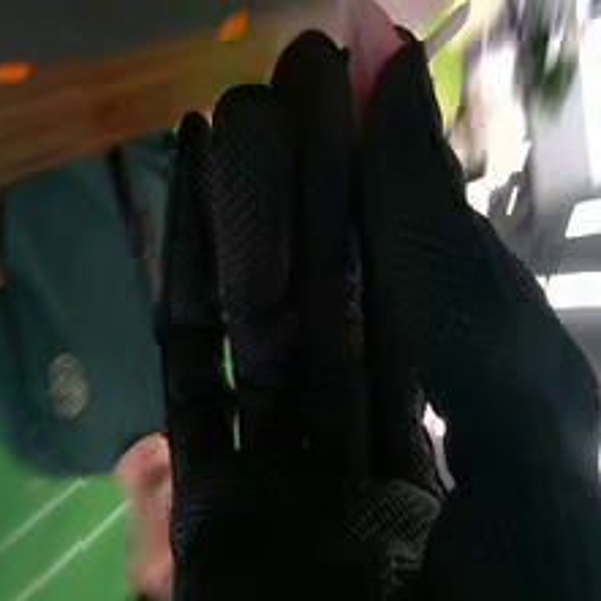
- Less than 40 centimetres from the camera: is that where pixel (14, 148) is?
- yes
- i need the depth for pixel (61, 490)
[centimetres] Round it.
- approx. 103 centimetres
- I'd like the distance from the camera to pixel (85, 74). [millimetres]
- approx. 236 millimetres
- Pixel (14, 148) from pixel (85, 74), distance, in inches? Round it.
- approx. 3 inches
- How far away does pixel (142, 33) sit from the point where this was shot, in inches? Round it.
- approx. 9 inches
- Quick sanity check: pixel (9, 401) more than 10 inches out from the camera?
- yes
